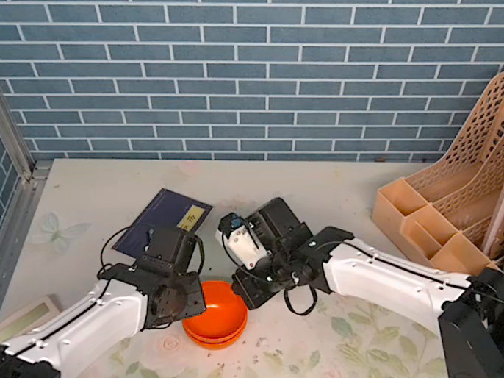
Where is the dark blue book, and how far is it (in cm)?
(167, 208), 114.4 cm
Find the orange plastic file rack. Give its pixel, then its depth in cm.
(444, 210), 110.2 cm
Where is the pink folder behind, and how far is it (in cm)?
(498, 236), 94.0 cm
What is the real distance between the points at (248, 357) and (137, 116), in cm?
57.1
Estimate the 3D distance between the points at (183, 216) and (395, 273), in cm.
59.8
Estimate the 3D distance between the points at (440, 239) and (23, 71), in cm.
87.9
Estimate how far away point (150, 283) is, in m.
0.65
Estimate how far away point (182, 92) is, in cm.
112.0
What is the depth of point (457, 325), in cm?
52.7
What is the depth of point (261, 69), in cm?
107.7
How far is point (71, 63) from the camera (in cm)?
107.2
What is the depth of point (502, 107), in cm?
110.3
